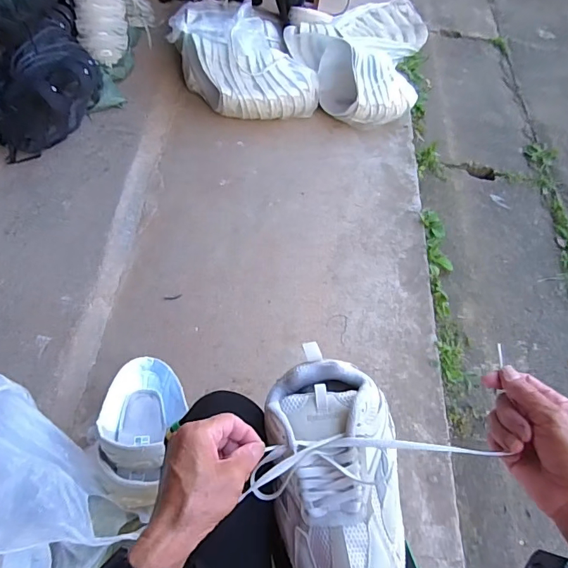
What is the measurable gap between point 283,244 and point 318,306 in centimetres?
19.0

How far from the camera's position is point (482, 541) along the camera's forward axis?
0.793 m

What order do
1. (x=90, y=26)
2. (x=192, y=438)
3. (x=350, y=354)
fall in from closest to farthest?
(x=192, y=438), (x=350, y=354), (x=90, y=26)

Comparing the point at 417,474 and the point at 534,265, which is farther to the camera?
the point at 534,265

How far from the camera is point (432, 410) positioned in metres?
0.878

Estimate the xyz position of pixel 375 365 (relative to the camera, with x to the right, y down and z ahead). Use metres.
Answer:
(0.197, 0.175, 0.919)

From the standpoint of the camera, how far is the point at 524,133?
136.3cm

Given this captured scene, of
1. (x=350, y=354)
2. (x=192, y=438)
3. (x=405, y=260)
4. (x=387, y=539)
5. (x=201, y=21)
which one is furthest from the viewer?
(x=201, y=21)

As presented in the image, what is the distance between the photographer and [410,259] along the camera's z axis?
1.072 meters

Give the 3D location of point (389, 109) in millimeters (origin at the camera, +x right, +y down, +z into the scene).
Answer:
(309, -512, 1261)

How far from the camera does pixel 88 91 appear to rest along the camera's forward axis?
1165 mm

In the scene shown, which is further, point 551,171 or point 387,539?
point 551,171

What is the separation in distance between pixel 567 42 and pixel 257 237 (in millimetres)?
1454

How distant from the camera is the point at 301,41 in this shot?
4.171ft

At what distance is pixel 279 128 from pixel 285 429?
1090mm

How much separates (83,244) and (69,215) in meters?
0.103

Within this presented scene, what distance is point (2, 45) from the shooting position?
119.6 centimetres

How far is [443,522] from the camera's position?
772mm

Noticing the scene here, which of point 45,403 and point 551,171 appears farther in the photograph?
point 551,171

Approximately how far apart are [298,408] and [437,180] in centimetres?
103.8

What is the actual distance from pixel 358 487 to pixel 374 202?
0.905 m

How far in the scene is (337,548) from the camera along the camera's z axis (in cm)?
35.4

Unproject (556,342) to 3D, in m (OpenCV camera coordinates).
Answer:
(0.639, 0.138, 0.989)
